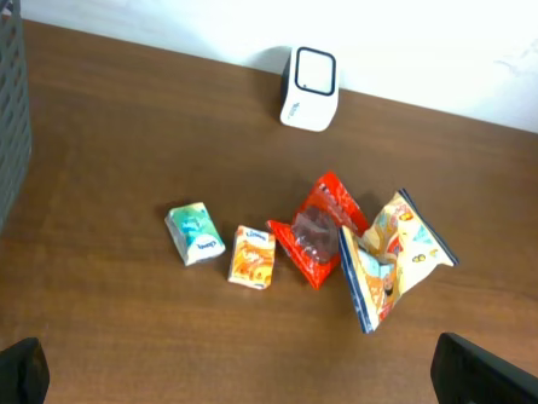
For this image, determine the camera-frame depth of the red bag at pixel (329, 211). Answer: 56.9 centimetres
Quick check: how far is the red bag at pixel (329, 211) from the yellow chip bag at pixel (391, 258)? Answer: 11.1 centimetres
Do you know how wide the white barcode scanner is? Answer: 9.5 centimetres
